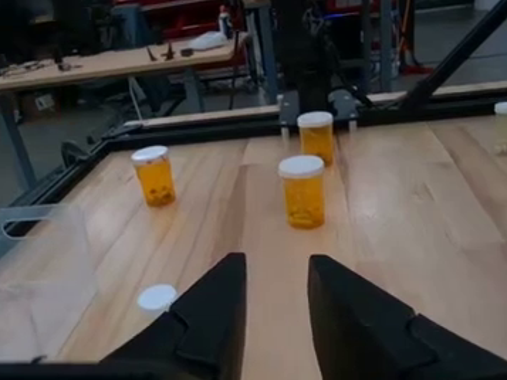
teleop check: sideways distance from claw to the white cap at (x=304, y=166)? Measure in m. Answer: Right by 0.049 meters
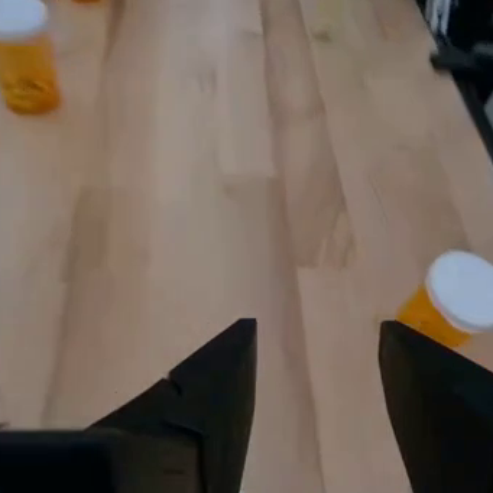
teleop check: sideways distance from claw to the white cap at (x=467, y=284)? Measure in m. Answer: Right by 0.087 meters
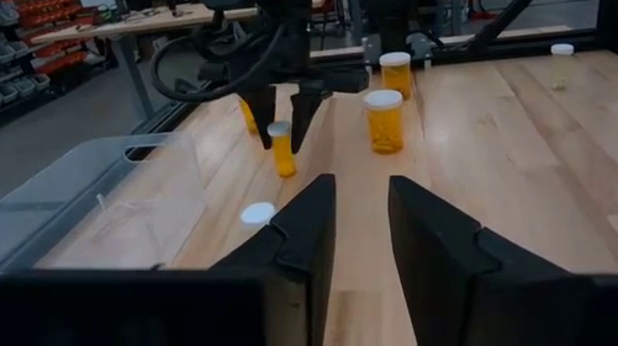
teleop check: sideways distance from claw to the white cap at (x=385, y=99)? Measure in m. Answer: Right by 0.050 meters
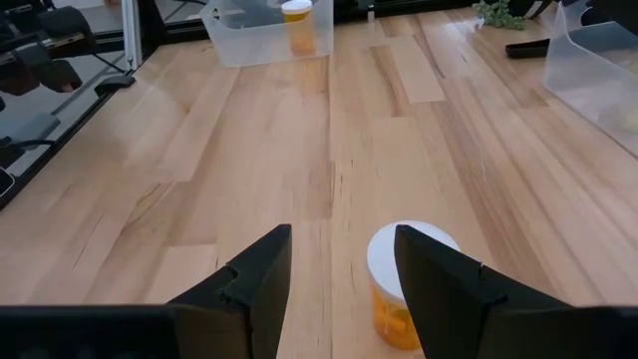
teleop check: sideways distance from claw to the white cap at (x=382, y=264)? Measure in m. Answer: Right by 0.020 meters
